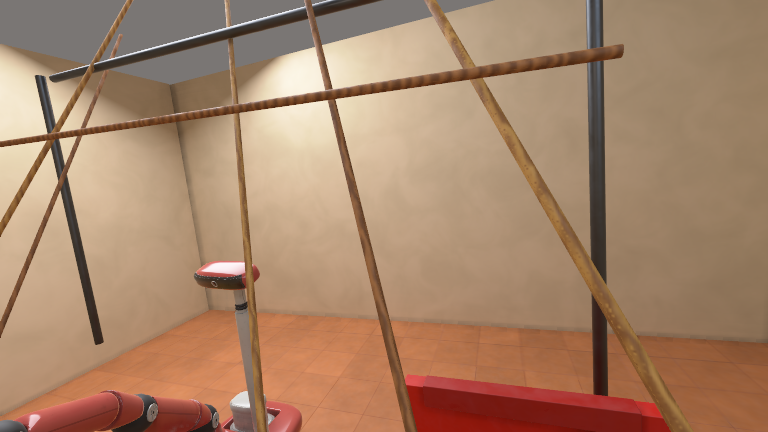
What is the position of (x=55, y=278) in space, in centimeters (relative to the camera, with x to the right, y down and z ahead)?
(-269.6, 51.3, 267.1)

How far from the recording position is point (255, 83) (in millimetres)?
3348

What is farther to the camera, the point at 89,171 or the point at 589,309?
the point at 89,171

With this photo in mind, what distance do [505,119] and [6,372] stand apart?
3.722 metres

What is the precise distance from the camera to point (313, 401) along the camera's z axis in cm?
217.0

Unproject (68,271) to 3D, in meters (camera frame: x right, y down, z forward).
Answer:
(-2.668, 0.469, 2.753)

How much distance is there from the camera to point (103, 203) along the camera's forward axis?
9.914ft

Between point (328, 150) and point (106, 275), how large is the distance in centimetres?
235.8

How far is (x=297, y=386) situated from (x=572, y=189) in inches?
100.65

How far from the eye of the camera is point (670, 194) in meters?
2.357

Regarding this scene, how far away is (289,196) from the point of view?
3.421 meters

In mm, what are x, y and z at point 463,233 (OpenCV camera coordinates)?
(705, 155, 2886)

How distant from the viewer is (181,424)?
3.288 ft

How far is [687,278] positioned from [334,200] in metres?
2.929

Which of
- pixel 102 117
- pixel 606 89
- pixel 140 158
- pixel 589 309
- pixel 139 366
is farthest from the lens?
pixel 140 158

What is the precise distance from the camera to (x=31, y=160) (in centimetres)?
257.0

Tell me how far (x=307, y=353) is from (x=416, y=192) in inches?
66.72

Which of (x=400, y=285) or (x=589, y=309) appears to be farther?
(x=400, y=285)

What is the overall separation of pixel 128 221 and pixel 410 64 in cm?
309.9

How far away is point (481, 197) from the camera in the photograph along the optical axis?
9.152ft

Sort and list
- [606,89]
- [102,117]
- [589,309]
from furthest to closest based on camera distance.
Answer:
[102,117] → [589,309] → [606,89]

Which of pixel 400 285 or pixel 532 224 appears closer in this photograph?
pixel 532 224

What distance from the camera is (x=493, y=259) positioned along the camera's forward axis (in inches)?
111.63
